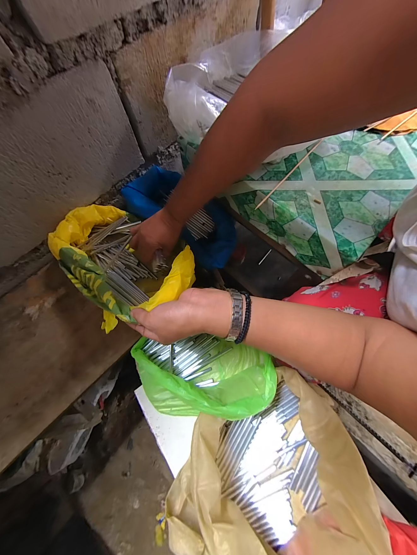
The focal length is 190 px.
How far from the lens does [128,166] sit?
18.02 inches

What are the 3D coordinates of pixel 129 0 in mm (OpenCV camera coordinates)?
(-119, -420, 289)

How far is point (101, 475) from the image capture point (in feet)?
2.060

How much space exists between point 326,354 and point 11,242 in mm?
579

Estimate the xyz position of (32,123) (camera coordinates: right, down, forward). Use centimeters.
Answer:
(-27.5, -24.1, 29.9)

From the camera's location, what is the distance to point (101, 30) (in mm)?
291

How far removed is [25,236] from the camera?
0.393 m

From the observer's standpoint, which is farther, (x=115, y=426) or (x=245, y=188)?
(x=115, y=426)

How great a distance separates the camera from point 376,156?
0.346 meters

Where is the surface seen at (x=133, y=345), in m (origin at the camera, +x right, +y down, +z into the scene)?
(-0.153, 0.138, 0.390)

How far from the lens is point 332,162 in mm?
347

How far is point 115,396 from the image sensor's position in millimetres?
685

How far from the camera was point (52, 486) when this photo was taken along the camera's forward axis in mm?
581

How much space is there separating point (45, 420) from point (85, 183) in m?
0.473

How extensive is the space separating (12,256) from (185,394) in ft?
1.477

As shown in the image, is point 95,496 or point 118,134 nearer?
point 118,134

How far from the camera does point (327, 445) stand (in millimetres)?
267

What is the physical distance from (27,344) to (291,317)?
0.512m

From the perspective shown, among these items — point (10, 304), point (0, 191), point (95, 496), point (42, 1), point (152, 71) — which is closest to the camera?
point (42, 1)

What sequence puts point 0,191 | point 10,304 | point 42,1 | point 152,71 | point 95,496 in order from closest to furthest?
point 42,1
point 0,191
point 152,71
point 10,304
point 95,496

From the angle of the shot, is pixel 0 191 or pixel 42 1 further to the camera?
pixel 0 191

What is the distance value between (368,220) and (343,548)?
428 millimetres

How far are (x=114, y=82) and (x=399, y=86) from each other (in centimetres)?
41.9
